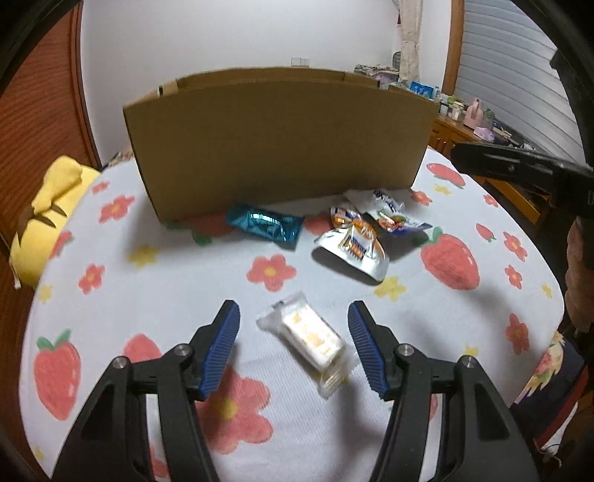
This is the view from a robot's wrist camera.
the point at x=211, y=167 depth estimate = 0.174 metres.
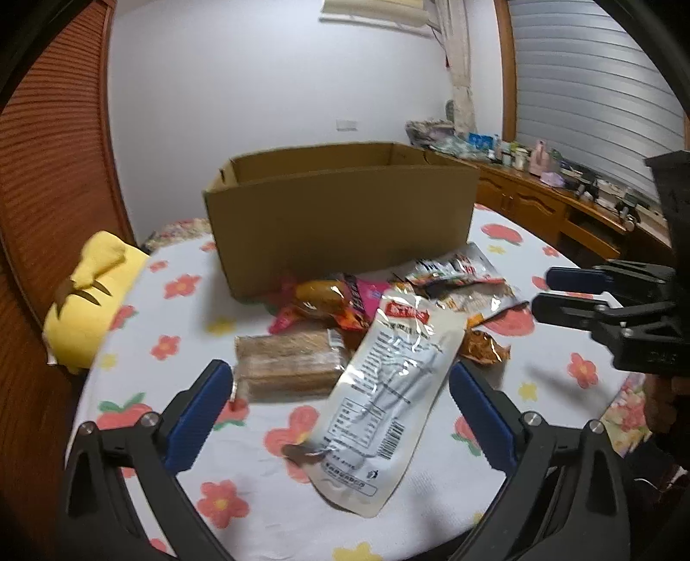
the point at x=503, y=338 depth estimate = 0.215 metres.
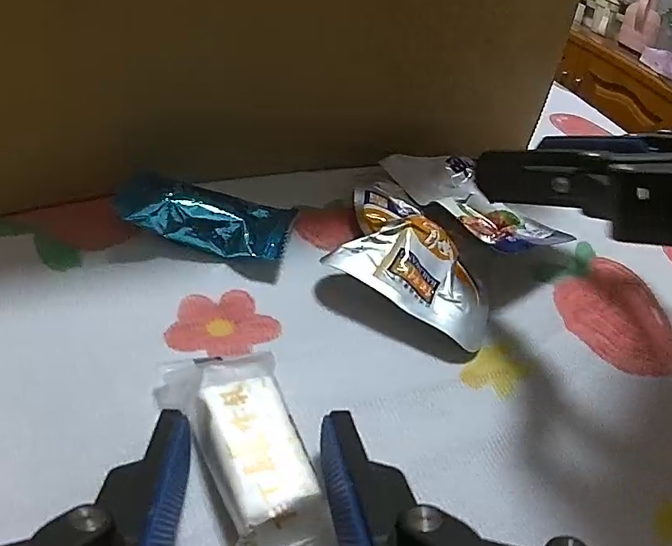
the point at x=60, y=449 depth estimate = 0.110 metres.
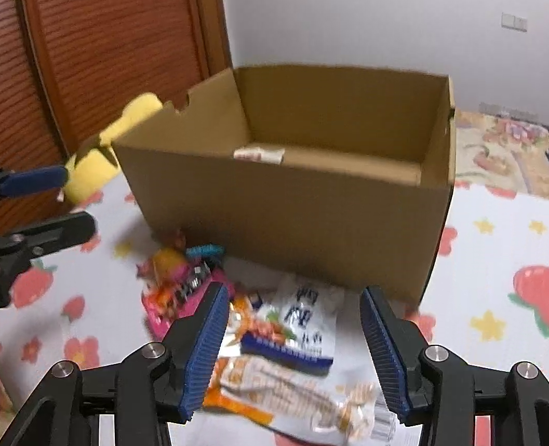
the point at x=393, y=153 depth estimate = 0.400 metres.
